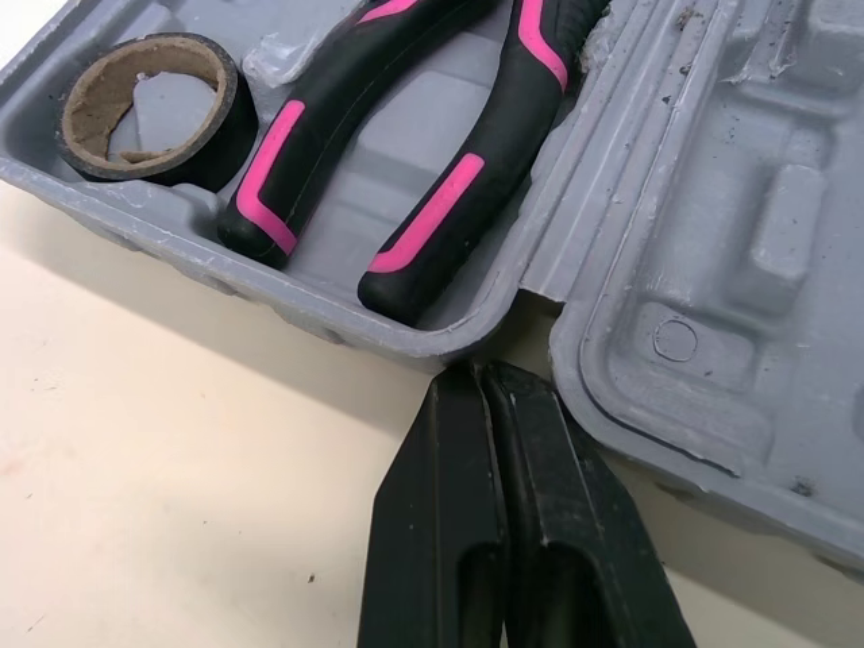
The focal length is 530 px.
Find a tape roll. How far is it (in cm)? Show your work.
Location: (100, 97)
Edges: (62, 100), (257, 117)
Apparent size = sqrt((257 - 62)^2 + (117 - 100)^2) = 196 px
Physical size ≈ 4.1 cm
Depth = focal length * physical size / apparent size = 530 * 4.1 / 196 = 11.1 cm
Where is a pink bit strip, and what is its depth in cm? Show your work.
Location: (400, 255)
Edges: (381, 273), (481, 159)
Apparent size = sqrt((481 - 381)^2 + (273 - 159)^2) = 152 px
Physical size ≈ 2.6 cm
Depth = focal length * physical size / apparent size = 530 * 2.6 / 152 = 9.1 cm
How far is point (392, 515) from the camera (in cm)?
6.4
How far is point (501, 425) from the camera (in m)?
0.078
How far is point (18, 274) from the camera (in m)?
0.119
